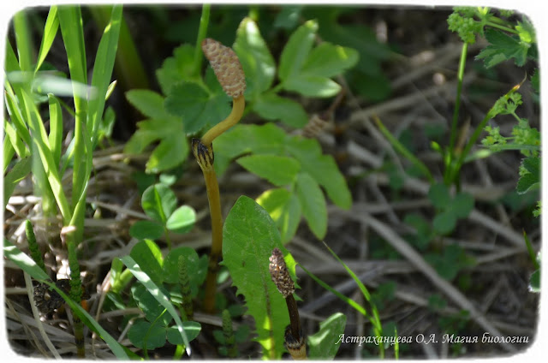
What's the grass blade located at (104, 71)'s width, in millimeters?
8
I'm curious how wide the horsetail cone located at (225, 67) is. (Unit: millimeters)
12
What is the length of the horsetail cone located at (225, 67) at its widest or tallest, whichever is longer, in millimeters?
28
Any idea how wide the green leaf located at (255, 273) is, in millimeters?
30
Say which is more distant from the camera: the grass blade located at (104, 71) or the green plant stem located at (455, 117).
green plant stem
